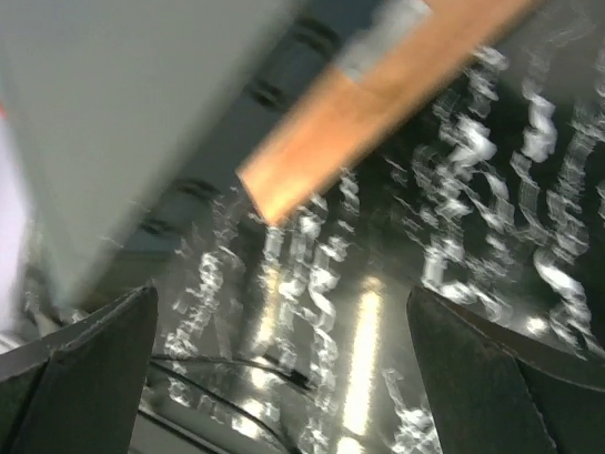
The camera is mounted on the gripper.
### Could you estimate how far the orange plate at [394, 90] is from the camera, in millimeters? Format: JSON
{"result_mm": 439}

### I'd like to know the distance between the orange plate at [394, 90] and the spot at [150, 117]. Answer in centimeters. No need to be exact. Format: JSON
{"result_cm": 32}

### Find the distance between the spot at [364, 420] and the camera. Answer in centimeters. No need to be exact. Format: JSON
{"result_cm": 43}

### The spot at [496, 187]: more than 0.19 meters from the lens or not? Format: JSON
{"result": true}

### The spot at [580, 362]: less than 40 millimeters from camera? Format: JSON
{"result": false}

